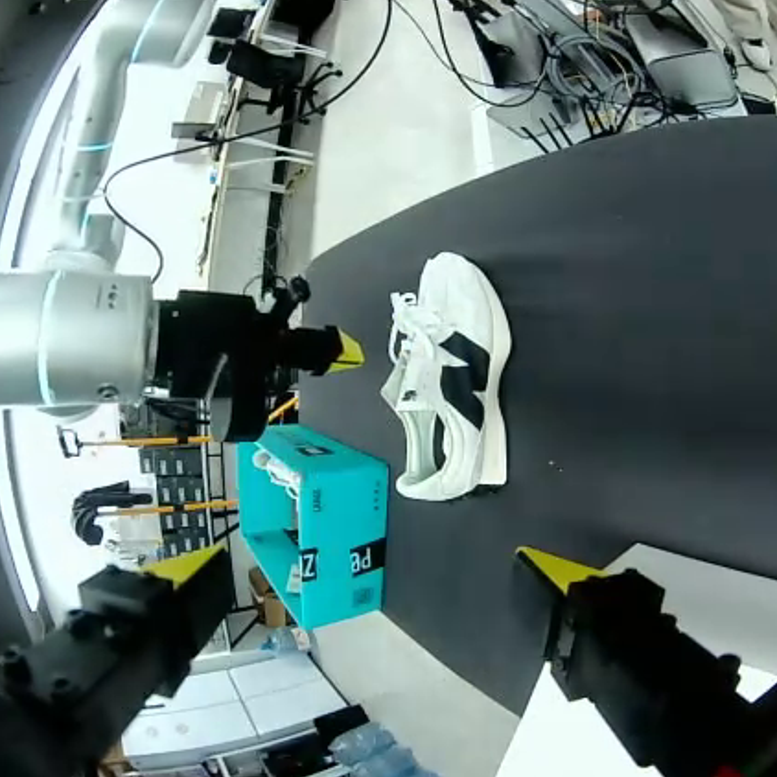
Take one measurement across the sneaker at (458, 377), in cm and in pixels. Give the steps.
Actual size ~ 12.2 cm
Edge pixels: (391, 374), (500, 379)
Apparent size = sqrt((500 - 391)**2 + (379 - 374)**2) = 109 px
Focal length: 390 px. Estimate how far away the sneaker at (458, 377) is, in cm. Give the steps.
Depth = focal length * actual size / apparent size = 390 * 12.2 / 109 = 43.7 cm
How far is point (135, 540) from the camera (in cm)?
287.1
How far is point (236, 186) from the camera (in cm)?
301.2
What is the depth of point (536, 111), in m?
0.755
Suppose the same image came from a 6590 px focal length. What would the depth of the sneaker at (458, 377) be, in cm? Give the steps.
Depth = focal length * actual size / apparent size = 6590 * 12.2 / 109 = 737.6 cm
